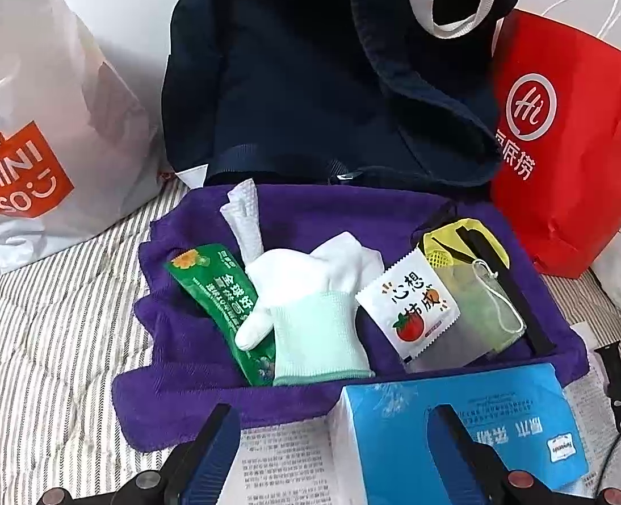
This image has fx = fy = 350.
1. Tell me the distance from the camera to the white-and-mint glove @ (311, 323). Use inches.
8.6
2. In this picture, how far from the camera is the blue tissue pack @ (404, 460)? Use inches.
5.6
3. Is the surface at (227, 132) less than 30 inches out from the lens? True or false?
True.
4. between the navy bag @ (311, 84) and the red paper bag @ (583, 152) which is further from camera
navy bag
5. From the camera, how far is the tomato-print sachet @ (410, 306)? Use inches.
9.5
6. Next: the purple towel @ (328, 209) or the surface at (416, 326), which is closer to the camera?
surface at (416, 326)
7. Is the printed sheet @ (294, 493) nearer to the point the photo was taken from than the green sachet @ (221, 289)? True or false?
True.
